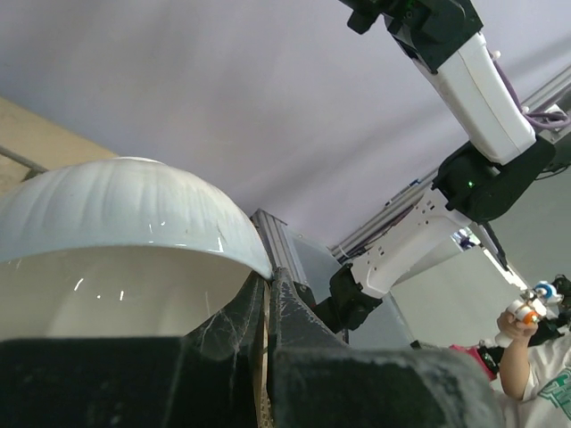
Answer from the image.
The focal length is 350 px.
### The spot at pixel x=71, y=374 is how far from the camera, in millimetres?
31 millimetres.

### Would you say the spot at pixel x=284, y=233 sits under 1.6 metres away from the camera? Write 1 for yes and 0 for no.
1

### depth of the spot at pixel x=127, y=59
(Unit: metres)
0.515 metres.

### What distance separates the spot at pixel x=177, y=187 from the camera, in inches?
4.4 inches.

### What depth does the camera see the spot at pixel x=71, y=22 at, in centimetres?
46.6 centimetres.

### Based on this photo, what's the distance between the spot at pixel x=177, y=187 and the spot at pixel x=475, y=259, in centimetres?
305.5 centimetres.

